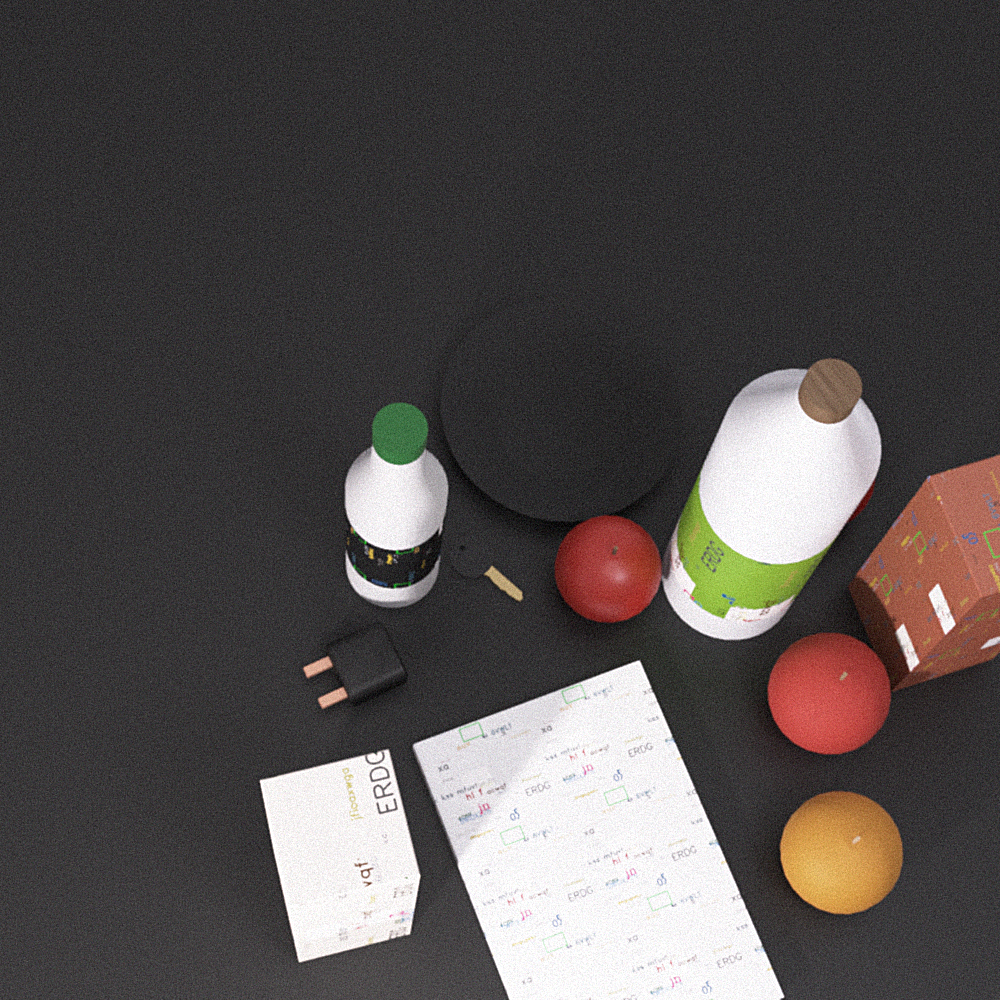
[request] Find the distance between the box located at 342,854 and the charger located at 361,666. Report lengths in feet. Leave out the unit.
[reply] 0.8
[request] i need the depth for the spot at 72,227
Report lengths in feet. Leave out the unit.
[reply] 4.6
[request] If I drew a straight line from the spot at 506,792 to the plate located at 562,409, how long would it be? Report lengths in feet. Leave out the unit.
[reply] 0.9
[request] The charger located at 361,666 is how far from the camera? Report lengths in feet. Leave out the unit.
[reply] 4.2
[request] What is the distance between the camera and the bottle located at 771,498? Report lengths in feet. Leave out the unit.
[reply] 3.6
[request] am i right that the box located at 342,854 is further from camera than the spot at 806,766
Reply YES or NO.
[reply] NO
